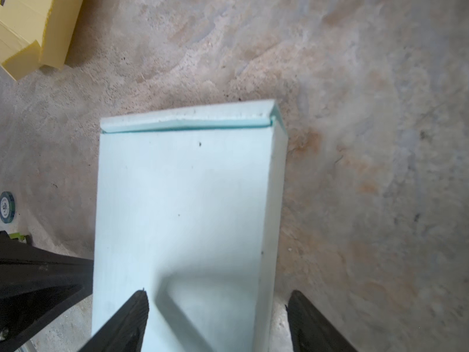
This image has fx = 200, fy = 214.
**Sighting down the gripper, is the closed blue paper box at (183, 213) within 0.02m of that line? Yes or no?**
No.

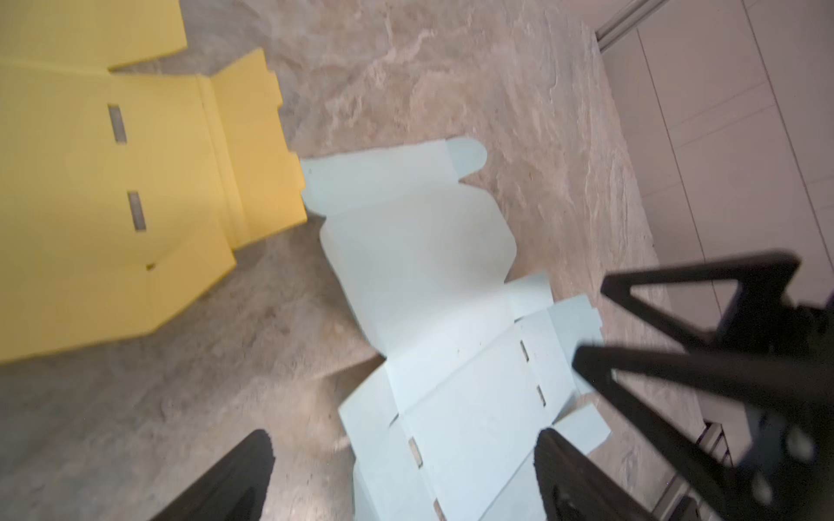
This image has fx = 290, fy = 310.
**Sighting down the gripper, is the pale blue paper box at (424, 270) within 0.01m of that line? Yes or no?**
No.

